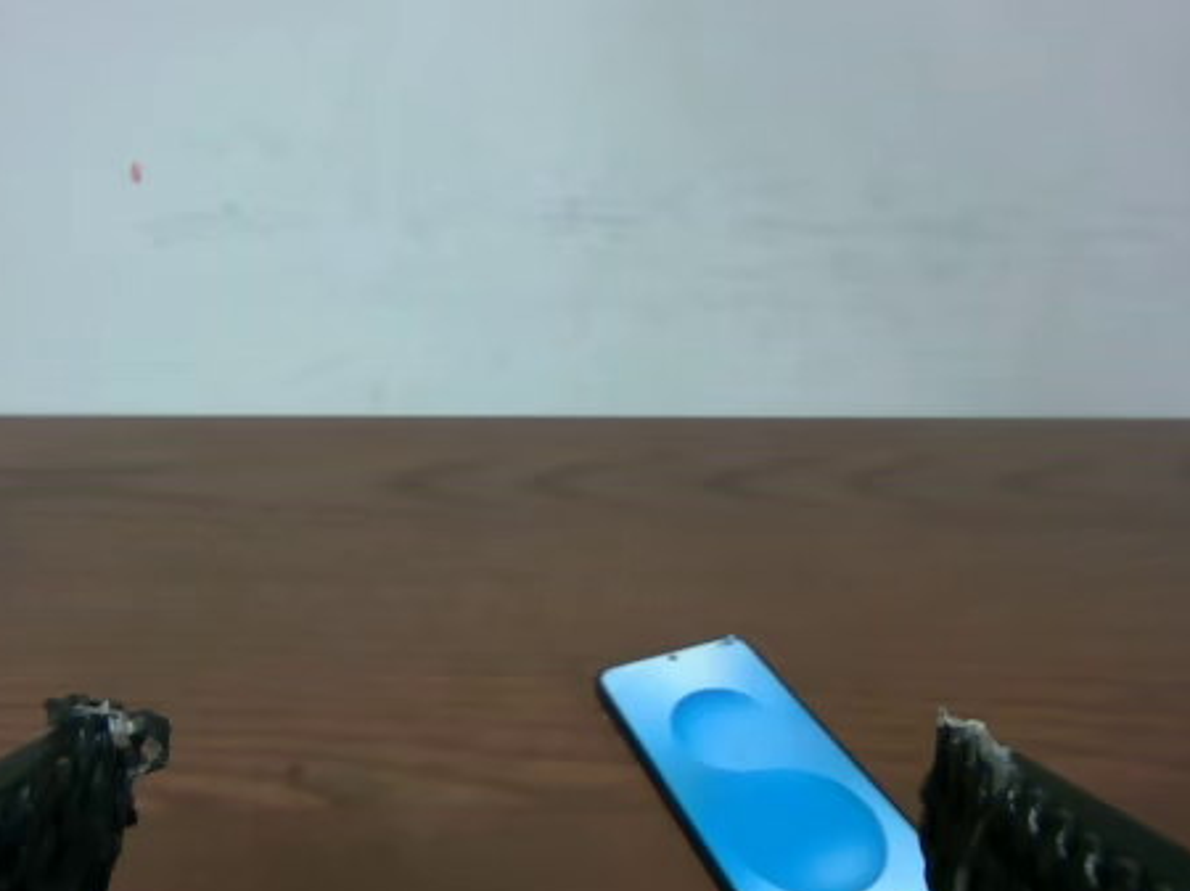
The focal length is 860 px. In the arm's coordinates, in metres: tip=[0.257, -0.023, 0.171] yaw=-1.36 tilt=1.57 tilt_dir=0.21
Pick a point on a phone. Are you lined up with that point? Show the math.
Phone: at (802, 834)
Where the gripper would land, going straight down: below the image
Gap right in the image ≈ 0.096 m
Gap up in the image ≈ 0.143 m
Image right, in the arm's axes = (cos(yaw), sin(yaw)) = (cos(-1.36), sin(-1.36)) = (0.209, -0.978)
Image up, in the arm's axes = (-sin(yaw), cos(yaw)) = (0.978, 0.209)
Move = gap right × image right + gap up × image up = 0.096 × (0.209, -0.978) + 0.143 × (0.978, 0.209) = (0.160, -0.064) m
Target = tip + move = (0.257, -0.023) + (0.160, -0.064) = (0.417, -0.087) m
Length of the move = √(0.160² + (-0.064)²) = 0.172 m
Lined up (within 0.02 m)? 0.172 ≥ 0.02, so no
